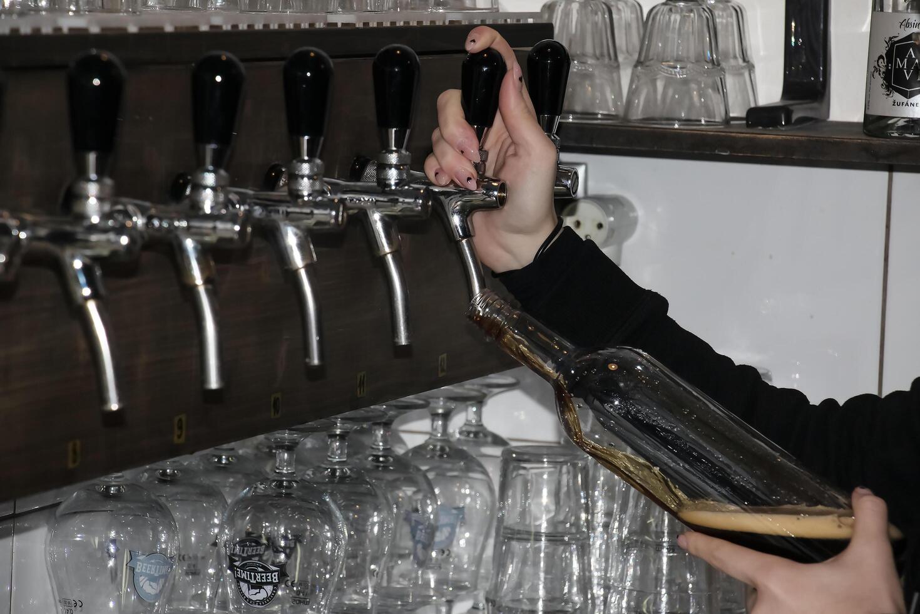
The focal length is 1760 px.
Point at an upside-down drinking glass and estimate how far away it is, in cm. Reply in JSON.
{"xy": [455, 499], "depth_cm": 158.2}
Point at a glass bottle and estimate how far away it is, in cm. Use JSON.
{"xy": [679, 445], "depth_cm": 122.6}
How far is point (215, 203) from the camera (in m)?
1.01
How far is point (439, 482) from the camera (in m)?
1.58
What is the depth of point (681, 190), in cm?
167.9
